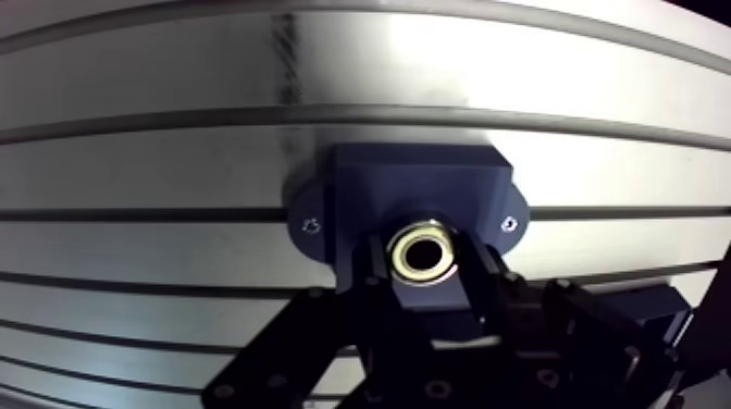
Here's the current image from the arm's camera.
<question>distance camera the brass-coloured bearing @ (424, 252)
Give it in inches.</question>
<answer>7.1</answer>
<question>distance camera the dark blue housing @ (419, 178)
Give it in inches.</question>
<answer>6.6</answer>
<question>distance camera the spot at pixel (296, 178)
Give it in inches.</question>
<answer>7.5</answer>
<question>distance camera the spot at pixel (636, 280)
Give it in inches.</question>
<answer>9.4</answer>
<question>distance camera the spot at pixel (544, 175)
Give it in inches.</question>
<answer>7.7</answer>
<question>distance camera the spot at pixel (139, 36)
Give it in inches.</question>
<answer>6.1</answer>
